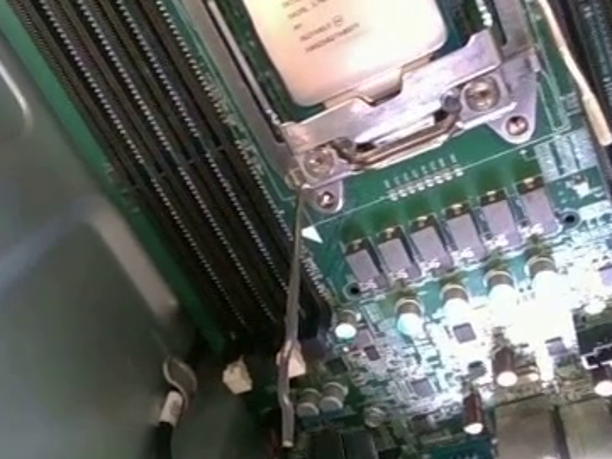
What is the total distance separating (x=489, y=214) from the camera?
18.6 centimetres

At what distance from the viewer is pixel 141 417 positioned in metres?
0.198

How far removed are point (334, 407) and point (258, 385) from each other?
0.029 meters

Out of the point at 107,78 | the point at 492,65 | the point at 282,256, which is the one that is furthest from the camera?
the point at 282,256

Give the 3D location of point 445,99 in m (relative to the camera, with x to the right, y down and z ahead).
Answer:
(0.036, -0.034, 0.177)

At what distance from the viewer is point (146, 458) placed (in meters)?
0.194

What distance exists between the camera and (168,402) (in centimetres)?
21.0

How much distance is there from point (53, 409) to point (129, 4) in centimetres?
10.9

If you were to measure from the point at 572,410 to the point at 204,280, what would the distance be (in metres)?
0.128

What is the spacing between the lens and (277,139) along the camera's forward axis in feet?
0.625

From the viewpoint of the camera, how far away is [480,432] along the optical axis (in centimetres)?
23.0

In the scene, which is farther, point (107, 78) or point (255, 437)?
point (255, 437)

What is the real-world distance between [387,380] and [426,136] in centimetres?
9.0

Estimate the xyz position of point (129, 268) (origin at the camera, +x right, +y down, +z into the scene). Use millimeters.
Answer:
(-58, 13, 218)

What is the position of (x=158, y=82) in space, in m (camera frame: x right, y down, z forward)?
(-0.041, -0.041, 0.187)

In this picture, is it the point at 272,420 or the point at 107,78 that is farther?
the point at 272,420

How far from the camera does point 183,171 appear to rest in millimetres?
202

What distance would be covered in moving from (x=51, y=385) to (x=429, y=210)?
0.115 metres

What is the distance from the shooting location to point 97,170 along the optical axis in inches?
8.16

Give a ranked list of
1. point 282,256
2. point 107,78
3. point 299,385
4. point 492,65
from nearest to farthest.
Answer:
point 492,65
point 107,78
point 282,256
point 299,385

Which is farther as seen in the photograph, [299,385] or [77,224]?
[299,385]

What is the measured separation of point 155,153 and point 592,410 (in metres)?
0.160

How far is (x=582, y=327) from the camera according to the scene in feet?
0.674
